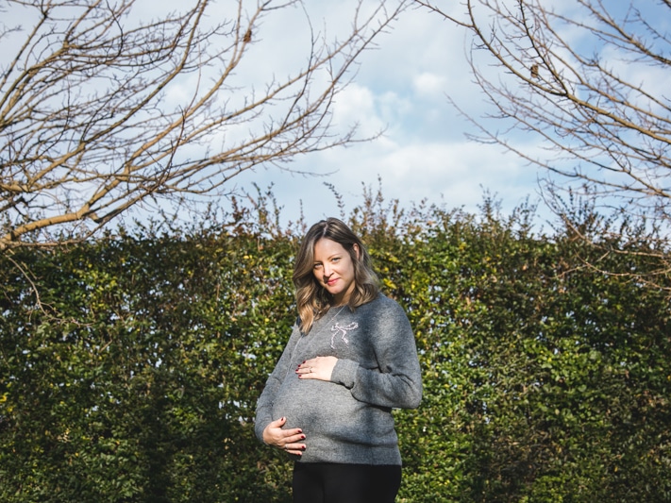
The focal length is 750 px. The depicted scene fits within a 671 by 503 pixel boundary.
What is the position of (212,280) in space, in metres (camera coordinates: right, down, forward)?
(-0.84, 0.20, 5.14)

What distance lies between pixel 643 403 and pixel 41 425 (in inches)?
160

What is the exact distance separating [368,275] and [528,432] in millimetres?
2833

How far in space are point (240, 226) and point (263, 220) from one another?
18cm

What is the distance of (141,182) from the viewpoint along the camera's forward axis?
4833 millimetres

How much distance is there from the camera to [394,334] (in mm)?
2501

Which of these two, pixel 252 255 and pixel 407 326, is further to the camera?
pixel 252 255

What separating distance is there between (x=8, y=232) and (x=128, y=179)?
0.91 meters

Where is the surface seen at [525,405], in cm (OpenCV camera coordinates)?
(128, 104, 505)

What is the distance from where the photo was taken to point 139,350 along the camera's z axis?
5.05 metres

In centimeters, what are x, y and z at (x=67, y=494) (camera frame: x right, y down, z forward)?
(-177, 160, 498)

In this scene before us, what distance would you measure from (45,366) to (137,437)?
0.77 m

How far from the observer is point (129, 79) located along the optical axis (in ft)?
16.9

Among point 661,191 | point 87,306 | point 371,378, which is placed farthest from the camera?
point 87,306

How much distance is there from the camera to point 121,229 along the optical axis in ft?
17.1

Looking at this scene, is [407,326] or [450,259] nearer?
[407,326]

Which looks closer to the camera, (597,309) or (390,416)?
(390,416)

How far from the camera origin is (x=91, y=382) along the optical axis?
5034mm

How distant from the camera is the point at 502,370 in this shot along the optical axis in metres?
5.05

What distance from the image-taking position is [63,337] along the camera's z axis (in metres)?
5.09

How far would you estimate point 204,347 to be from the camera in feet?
16.5

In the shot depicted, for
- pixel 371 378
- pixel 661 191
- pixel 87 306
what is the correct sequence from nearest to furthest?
pixel 371 378
pixel 661 191
pixel 87 306

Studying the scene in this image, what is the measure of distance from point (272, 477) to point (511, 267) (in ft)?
7.09
